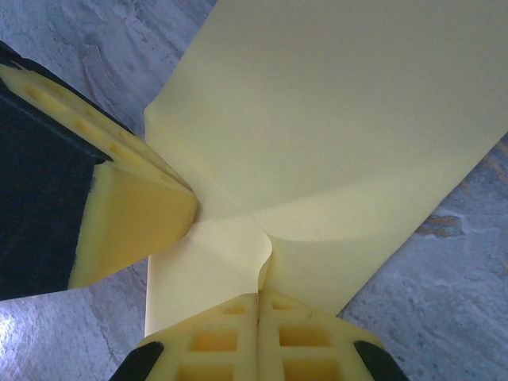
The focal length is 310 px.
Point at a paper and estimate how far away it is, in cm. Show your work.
Position in the image: (332, 118)
Edges: (162, 156), (482, 156)
Apparent span = 482 - 162 = 320 px
True span: about 10.0 cm
Depth = focal length * true span / apparent span = 310 * 10.0 / 320 = 9.7 cm
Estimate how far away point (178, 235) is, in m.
0.103
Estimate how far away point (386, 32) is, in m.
0.087
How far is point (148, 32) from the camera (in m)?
0.124
